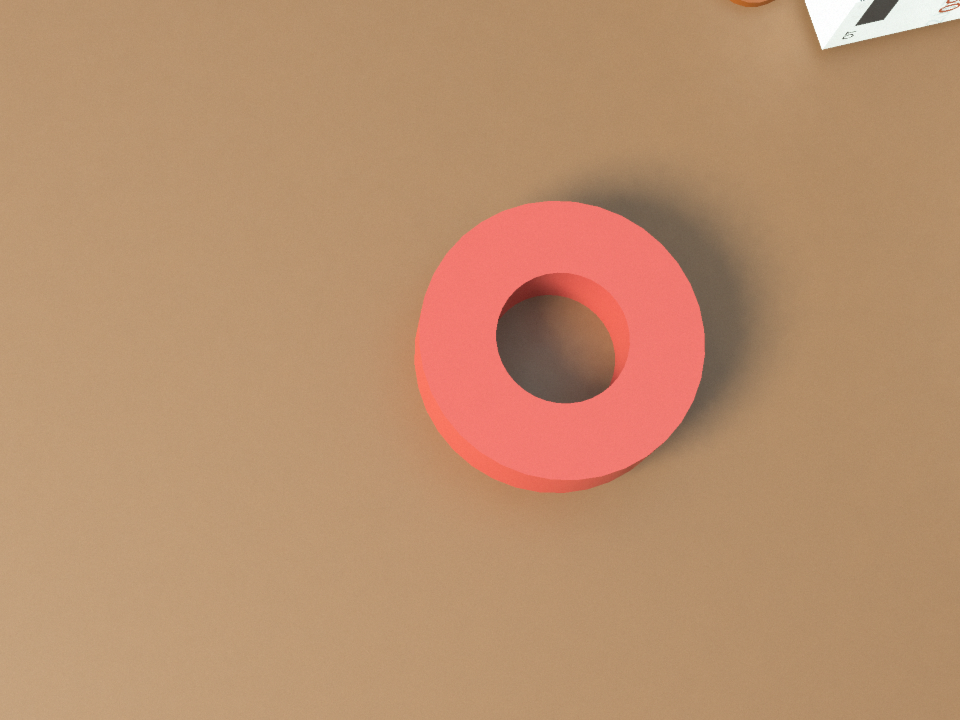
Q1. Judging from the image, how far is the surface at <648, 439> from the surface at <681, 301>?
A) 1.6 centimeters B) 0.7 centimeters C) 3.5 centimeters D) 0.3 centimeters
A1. C

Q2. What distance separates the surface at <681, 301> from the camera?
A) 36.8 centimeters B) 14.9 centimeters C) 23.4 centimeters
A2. A

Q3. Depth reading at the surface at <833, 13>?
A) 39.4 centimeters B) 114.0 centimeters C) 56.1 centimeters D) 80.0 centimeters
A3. A

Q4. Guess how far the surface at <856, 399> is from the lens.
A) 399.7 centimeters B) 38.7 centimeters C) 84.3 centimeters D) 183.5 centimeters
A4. B

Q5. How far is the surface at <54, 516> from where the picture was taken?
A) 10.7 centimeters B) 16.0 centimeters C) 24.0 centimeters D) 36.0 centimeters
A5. D

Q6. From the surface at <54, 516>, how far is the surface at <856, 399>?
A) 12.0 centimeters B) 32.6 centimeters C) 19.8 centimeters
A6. C

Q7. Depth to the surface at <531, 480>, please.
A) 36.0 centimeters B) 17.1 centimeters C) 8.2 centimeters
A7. A

